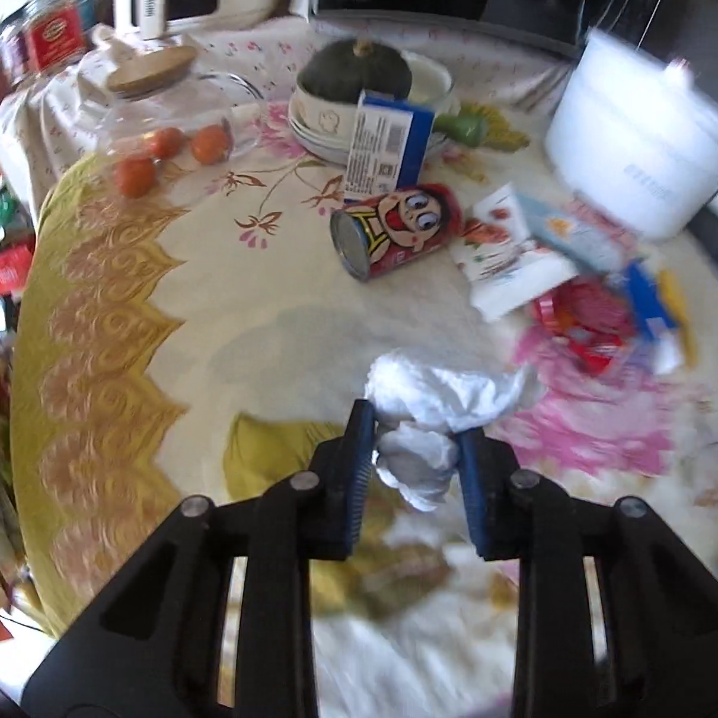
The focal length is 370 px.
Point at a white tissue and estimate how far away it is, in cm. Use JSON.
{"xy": [423, 395], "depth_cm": 11.4}
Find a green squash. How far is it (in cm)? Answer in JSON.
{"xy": [351, 66], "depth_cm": 24.9}
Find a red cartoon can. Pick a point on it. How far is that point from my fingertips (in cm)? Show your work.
Where the fingertips would meet: pixel (412, 415), depth ~ 13.1 cm
Red cartoon can: pixel (384, 232), depth ~ 22.5 cm
Ahead = object depth - fingertip depth = 22.5 - 13.1 = 9.4 cm
Right of the fingertips ~ -1.8 cm
Down from the fingertips ~ -9.1 cm
Total distance = sqrt(ahead**2 + right**2 + down**2) = sqrt(9.4**2 + (-1.8)**2 + (-9.1)**2) = 13.2 cm
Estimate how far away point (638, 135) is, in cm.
26.7
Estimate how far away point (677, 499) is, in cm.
20.0
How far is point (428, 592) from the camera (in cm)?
15.9
